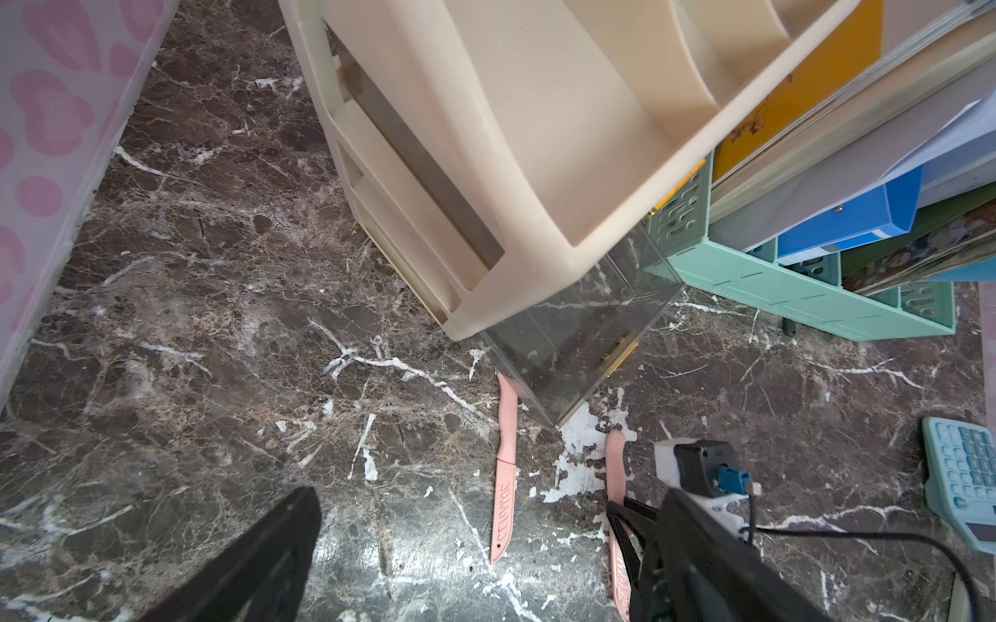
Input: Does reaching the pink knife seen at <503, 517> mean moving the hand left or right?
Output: Right
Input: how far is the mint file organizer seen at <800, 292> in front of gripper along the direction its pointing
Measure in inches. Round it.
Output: Approximately 11 in
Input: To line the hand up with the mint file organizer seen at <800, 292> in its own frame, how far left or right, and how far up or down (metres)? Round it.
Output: Right 0.33 m; down 0.06 m
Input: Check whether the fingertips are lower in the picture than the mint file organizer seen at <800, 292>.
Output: Yes
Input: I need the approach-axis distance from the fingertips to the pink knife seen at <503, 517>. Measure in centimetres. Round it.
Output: Approximately 15 cm
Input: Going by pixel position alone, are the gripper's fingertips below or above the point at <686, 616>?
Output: Above
